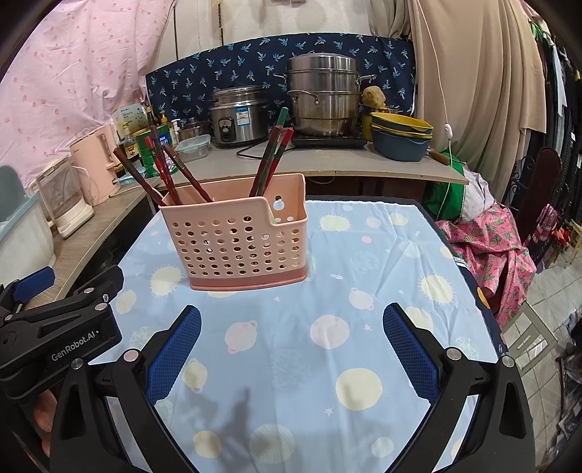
| depth at pixel (254, 373) | 22.7cm |
| farther object (pixel (442, 123) | the holder seen at (238, 240)) | Pixel (442, 123) |
| front-most of pixel (234, 433), pixel (413, 157) | Pixel (234, 433) |
| viewer distance to pixel (359, 55) | 77.9cm |
| distance pixel (359, 55) to the holder seen at (238, 240) | 112.3cm |
| depth at pixel (449, 205) | 73.9cm |
| depth at pixel (206, 66) | 81.9cm |
